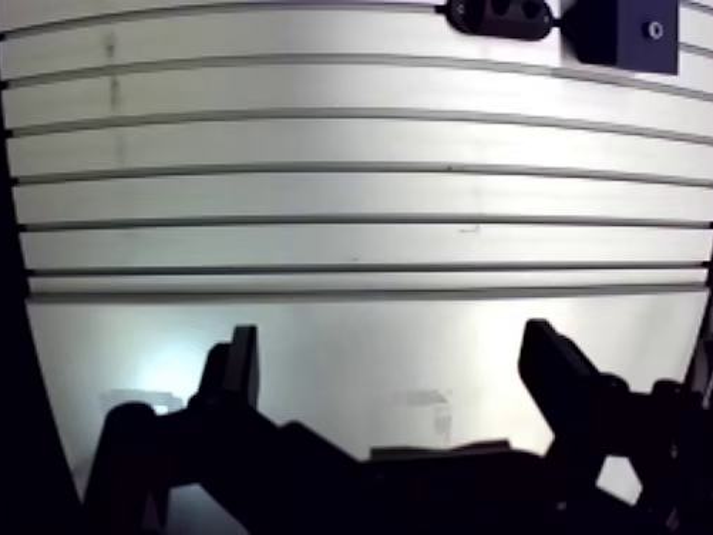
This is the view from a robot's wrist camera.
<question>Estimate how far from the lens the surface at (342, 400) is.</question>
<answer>about 58.1 centimeters</answer>
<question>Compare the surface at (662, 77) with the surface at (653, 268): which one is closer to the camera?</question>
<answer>the surface at (662, 77)</answer>
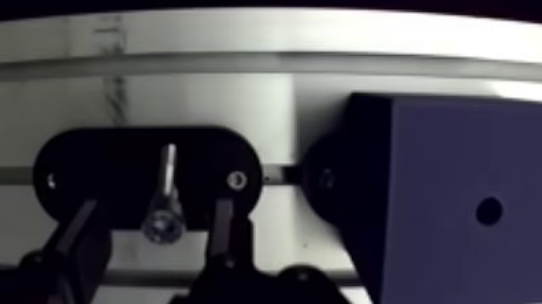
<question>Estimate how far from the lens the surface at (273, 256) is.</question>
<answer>about 24.0 centimeters</answer>
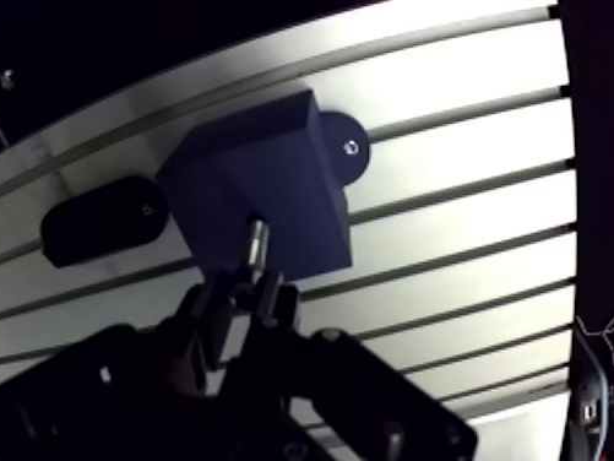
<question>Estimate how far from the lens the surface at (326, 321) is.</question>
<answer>about 33.9 centimeters</answer>
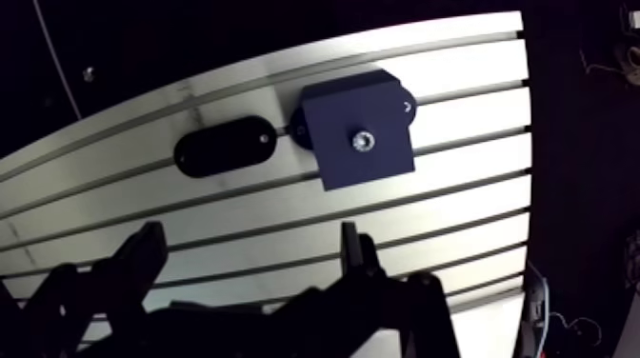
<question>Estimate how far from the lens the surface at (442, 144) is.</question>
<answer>about 34.9 centimeters</answer>
